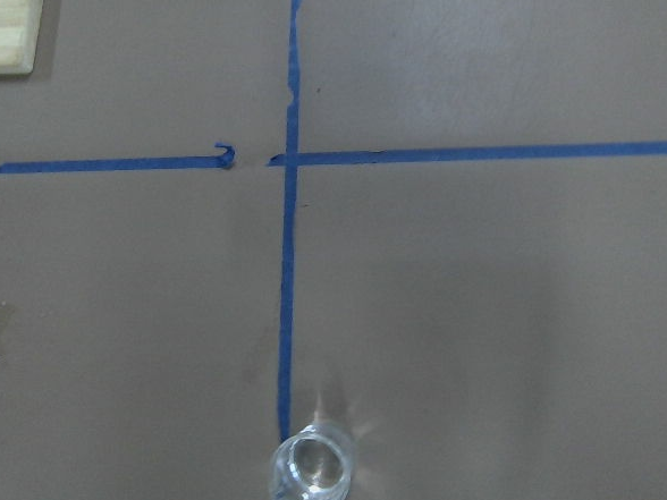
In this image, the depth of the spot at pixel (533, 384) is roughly 37cm.
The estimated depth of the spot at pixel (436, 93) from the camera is 40cm.
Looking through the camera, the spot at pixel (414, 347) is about 38cm away.
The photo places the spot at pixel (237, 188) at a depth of 42cm.
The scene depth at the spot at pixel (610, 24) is 39cm.
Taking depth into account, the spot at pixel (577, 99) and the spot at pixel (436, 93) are 10cm apart.
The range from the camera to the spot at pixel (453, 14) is 41cm.
